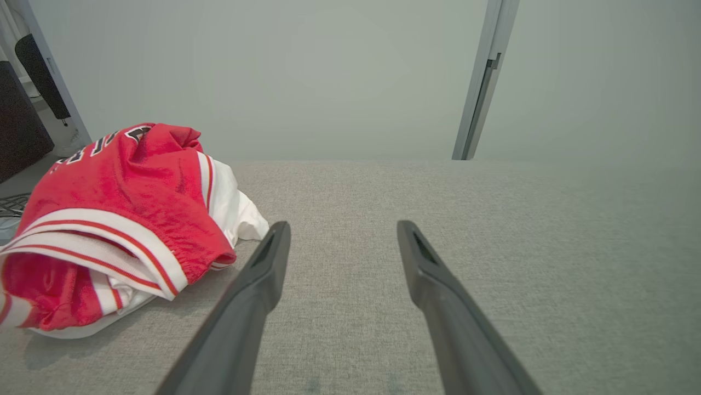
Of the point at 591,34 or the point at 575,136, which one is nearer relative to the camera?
the point at 591,34

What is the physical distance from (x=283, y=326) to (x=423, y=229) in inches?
6.11

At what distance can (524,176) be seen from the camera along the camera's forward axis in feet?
1.20

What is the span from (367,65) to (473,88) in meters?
0.25

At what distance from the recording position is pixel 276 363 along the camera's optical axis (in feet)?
0.55

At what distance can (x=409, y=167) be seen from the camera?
1.354 ft

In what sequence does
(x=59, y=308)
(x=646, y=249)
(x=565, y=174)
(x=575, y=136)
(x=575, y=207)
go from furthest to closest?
(x=575, y=136), (x=565, y=174), (x=575, y=207), (x=646, y=249), (x=59, y=308)

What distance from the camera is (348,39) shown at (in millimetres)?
553

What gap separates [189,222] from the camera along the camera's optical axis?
0.19 m

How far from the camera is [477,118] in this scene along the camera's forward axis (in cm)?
66.3

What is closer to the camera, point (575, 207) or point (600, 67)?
point (575, 207)

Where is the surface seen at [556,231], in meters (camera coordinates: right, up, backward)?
(0.212, -0.042, -0.268)

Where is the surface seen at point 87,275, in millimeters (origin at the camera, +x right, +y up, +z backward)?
(-176, -58, -175)

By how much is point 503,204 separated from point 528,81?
474 mm

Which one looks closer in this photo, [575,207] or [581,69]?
[575,207]

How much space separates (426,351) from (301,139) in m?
0.57

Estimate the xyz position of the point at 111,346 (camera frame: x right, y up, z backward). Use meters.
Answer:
(-0.161, -0.107, -0.176)

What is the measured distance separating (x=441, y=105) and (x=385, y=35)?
0.668ft

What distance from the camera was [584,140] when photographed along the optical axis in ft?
2.25

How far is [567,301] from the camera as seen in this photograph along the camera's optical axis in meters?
0.20

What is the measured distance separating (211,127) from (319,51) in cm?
31.2

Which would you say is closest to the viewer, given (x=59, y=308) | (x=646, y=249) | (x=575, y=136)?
(x=59, y=308)

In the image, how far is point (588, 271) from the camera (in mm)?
225
